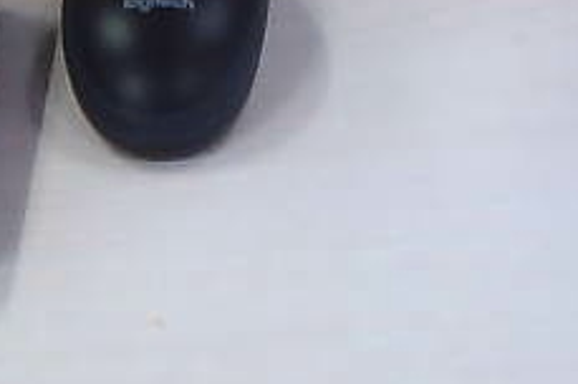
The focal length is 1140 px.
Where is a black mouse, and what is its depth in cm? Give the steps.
Pixel: (165, 8)
Edges: (64, 23), (257, 60)
Apparent span = sqrt((257 - 64)**2 + (60 - 23)**2) = 197 px
True span ~ 5.7 cm
Distance = focal length * true span / apparent span = 1140 * 5.7 / 197 = 33.0 cm
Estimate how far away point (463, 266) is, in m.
0.288
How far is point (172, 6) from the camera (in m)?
0.323
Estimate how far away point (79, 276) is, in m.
0.293
